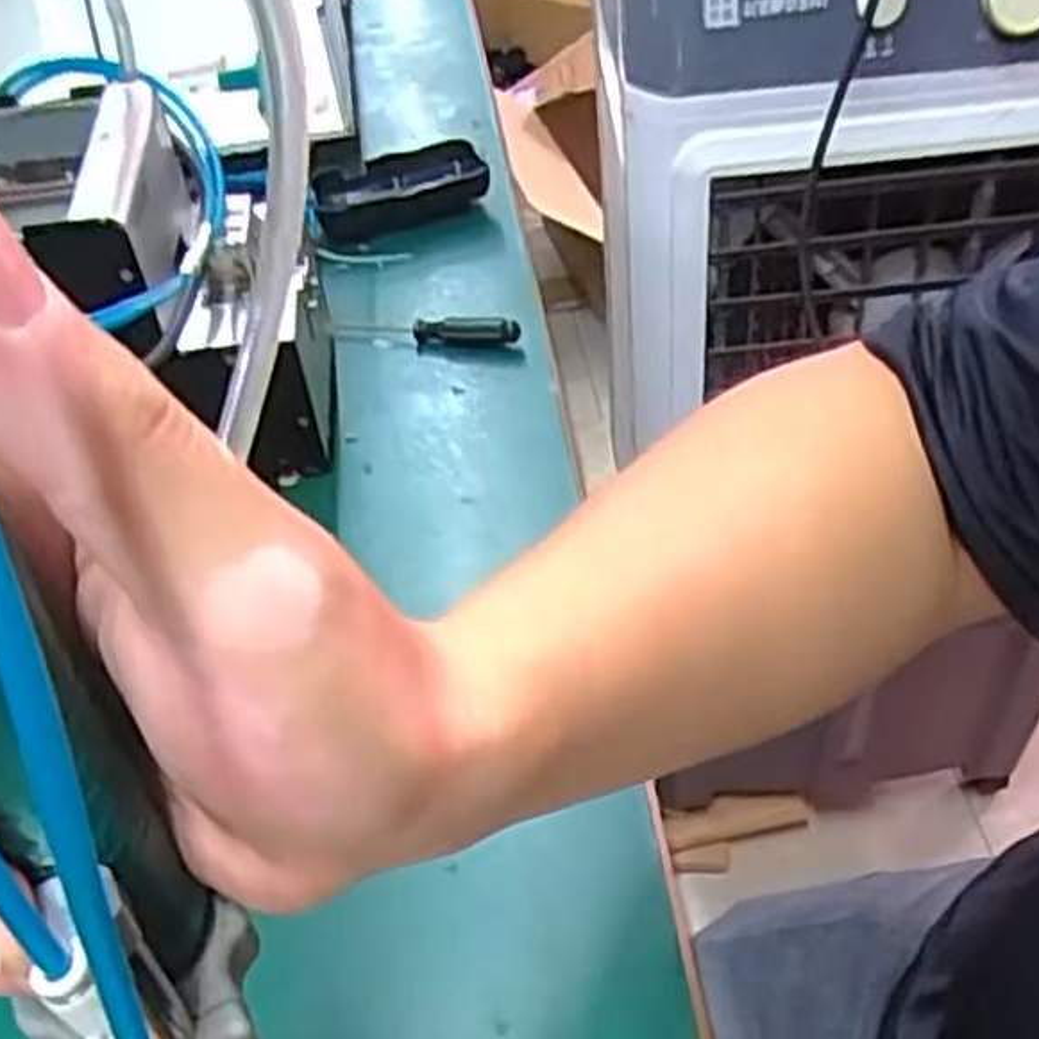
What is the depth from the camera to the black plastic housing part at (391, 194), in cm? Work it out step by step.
Opposite edges: (314, 215), (490, 174)
True size across the view ~ 11.6 cm
Size in pixels = sqrt((490 - 314)**2 + (215 - 174)**2) = 181 px
Focal length ~ 1130 px
Depth = focal length * true size / size in pixels = 1130 * 11.6 / 181 = 72.4 cm
